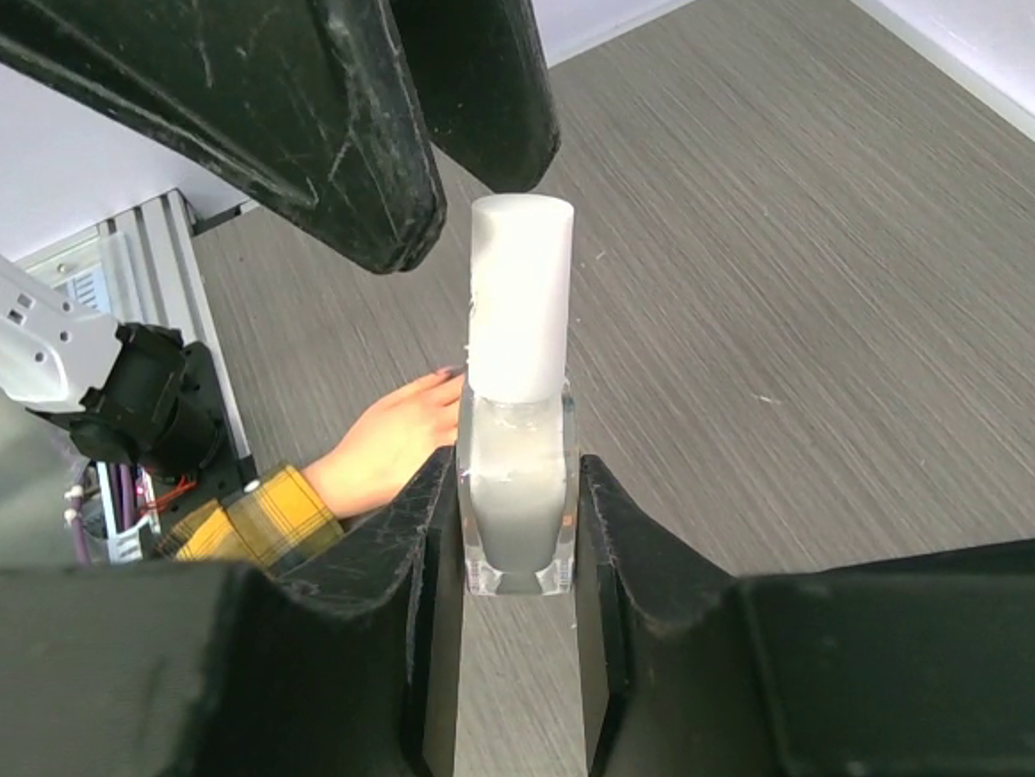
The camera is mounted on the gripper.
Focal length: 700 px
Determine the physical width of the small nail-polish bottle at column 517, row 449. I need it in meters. My estimate is 0.018m.
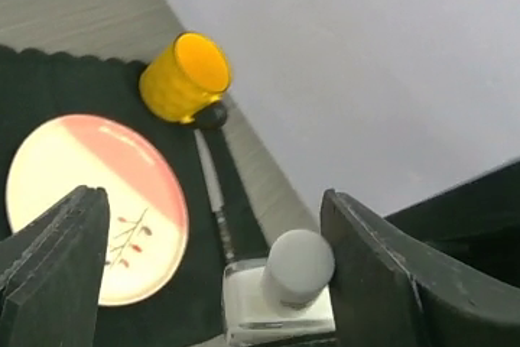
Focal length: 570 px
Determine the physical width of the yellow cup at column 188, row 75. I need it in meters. My estimate is 0.116m.
